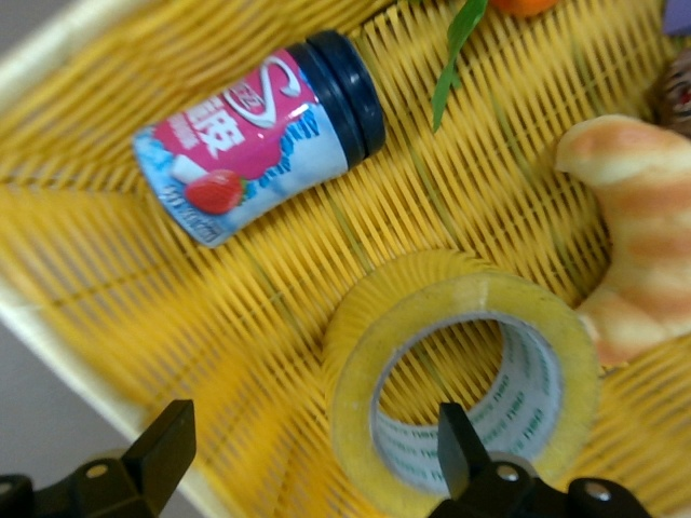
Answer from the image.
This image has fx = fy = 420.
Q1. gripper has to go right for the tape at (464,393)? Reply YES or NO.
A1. YES.

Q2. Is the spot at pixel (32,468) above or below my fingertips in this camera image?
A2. Below.

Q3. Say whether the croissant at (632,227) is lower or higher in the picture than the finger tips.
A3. Higher.

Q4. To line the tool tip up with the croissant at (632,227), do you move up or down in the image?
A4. Up.

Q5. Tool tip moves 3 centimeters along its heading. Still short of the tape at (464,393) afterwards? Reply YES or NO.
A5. YES.

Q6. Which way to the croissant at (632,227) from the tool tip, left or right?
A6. Right.

